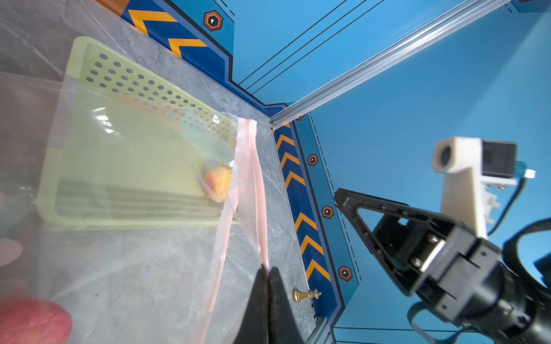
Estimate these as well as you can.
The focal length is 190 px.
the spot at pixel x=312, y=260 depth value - 28.5 inches.
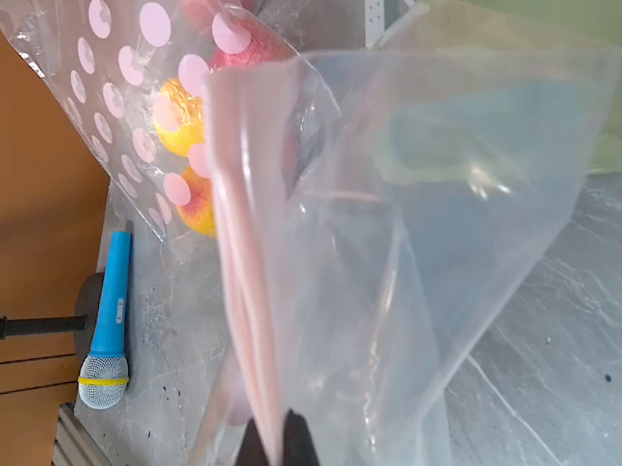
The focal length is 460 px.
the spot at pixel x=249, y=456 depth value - 3.3 inches.
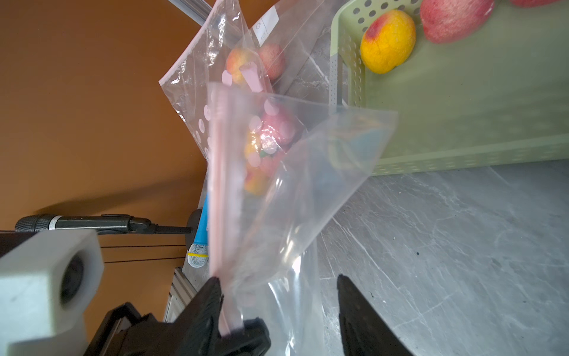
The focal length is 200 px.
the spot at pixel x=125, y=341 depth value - 4.6 inches.
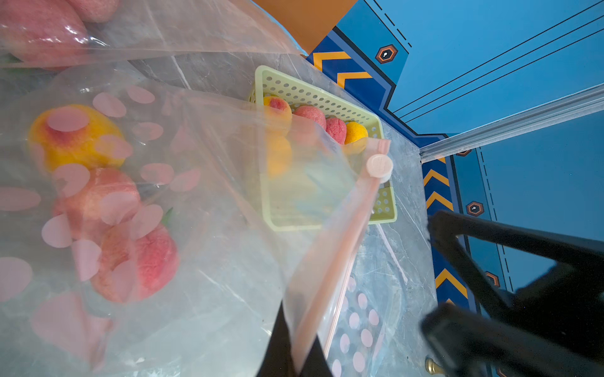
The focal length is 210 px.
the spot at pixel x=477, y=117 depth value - 25.4 inches.
